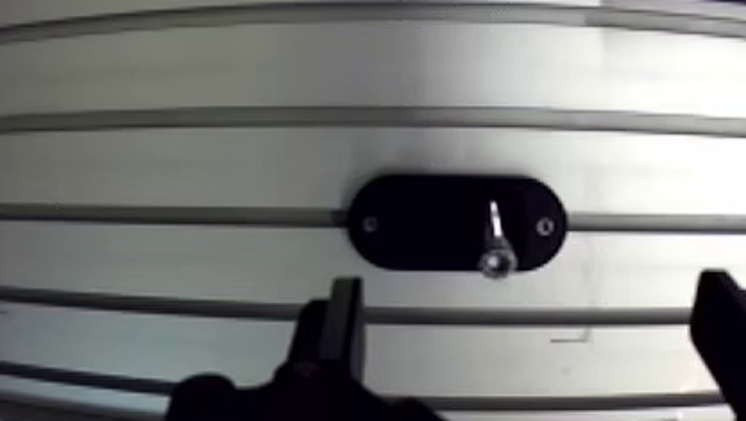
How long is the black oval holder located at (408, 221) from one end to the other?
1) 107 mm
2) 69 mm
1) 107 mm
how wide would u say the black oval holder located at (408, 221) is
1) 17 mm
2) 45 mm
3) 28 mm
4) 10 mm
2) 45 mm
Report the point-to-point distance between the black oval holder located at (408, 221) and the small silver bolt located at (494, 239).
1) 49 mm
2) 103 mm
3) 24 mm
1) 49 mm
